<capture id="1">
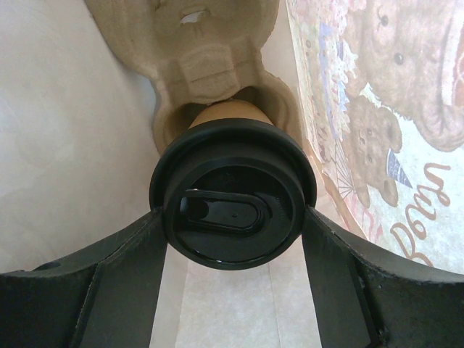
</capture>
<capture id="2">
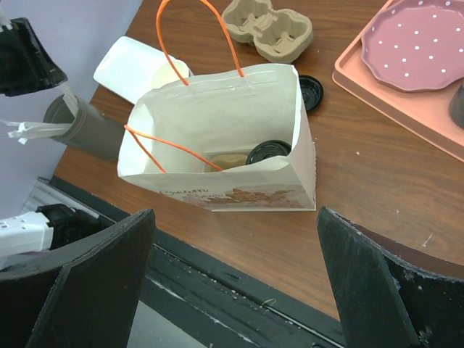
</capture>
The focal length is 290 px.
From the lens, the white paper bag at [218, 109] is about 0.408 m away.
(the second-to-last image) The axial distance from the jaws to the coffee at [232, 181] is 0.009 m.
